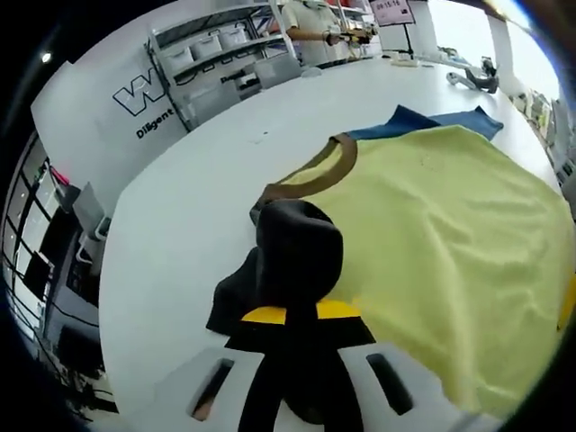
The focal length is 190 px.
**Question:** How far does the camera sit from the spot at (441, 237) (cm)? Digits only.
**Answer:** 11.1

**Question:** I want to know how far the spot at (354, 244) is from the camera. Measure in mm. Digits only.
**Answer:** 138

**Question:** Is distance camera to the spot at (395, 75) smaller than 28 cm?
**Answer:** no

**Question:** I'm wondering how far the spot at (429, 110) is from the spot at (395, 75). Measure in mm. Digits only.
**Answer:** 486

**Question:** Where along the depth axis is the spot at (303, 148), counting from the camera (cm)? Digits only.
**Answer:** 26.9

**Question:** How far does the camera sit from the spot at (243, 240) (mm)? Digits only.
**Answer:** 183

